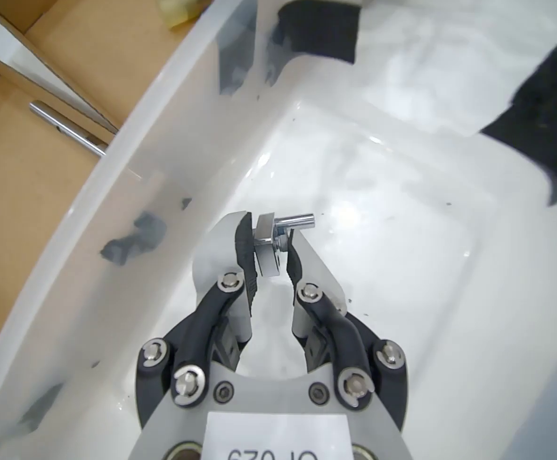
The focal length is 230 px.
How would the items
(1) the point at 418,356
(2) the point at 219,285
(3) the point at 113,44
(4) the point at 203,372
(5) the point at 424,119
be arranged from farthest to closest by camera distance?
(3) the point at 113,44
(5) the point at 424,119
(1) the point at 418,356
(2) the point at 219,285
(4) the point at 203,372

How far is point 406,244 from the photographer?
0.529 feet

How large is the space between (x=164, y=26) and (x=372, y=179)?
0.782 ft

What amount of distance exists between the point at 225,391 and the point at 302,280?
0.049 m

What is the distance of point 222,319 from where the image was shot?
0.078 m

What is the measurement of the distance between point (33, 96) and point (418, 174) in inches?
13.99

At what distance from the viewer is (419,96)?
17.8 cm

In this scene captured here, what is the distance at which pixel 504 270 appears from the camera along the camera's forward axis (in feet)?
0.512

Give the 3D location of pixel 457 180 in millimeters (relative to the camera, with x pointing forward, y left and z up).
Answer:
(167, -133, 37)

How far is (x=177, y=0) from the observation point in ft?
0.588

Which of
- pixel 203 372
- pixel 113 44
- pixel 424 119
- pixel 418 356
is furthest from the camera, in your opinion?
pixel 113 44

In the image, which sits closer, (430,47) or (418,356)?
(418,356)

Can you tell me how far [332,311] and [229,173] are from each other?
11.6 centimetres

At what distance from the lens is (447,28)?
0.188m

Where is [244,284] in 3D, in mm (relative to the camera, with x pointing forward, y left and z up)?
(89, 14, -21)

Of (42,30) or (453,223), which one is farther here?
(42,30)

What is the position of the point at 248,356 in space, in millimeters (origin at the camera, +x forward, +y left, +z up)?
(153, 21, -88)

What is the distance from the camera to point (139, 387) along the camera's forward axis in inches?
2.42

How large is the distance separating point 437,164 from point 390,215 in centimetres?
5.4

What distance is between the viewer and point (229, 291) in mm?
85

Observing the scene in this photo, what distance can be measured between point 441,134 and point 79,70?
329mm

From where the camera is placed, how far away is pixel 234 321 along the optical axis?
8.6 centimetres
